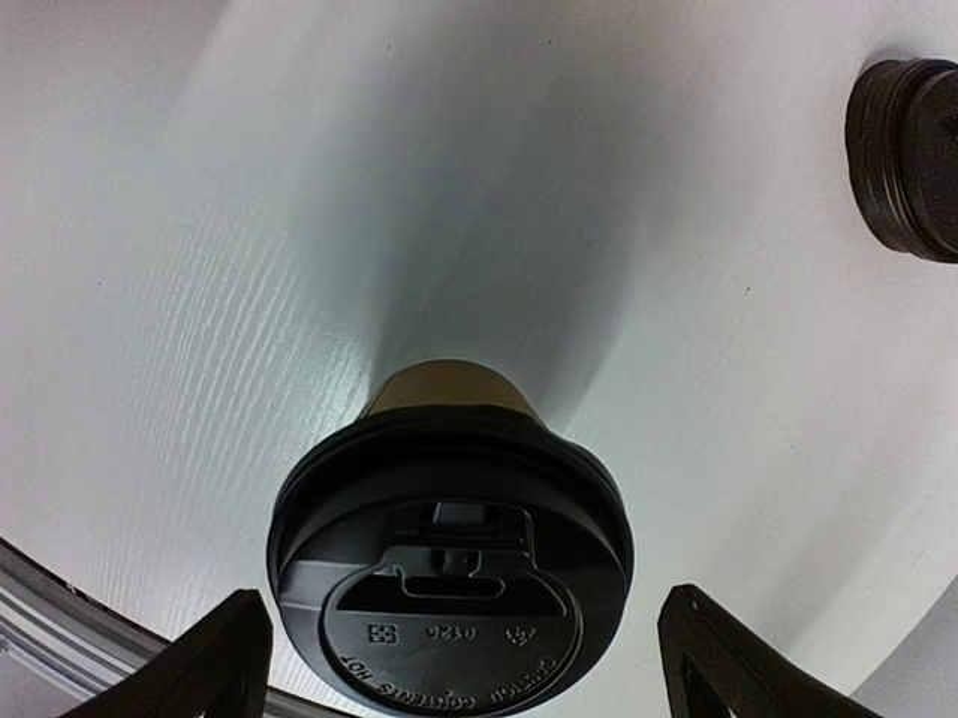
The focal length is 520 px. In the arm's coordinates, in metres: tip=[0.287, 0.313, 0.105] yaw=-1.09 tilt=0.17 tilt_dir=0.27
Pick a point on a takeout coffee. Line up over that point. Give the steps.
Takeout coffee: pixel (449, 576)
Spot straight below the gripper: (464, 604)
Offset right in the image ≈ -0.003 m
Offset up in the image ≈ 0.008 m
Image right, in the arm's axes = (cos(yaw), sin(yaw)) = (cos(-1.09), sin(-1.09)) = (0.462, -0.887)
Image up, in the arm's axes = (-sin(yaw), cos(yaw)) = (0.887, 0.462)
Move = offset right · image right + offset up · image up = -0.003 · (0.462, -0.887) + 0.008 · (0.887, 0.462) = (0.006, 0.006) m
New position = tip + move = (0.287, 0.313) + (0.006, 0.006) = (0.293, 0.319) m
Distance to move = √(0.006² + 0.006²) = 0.008 m
Lined up to begin with (within 0.02 m)? 0.008 < 0.02, so yes
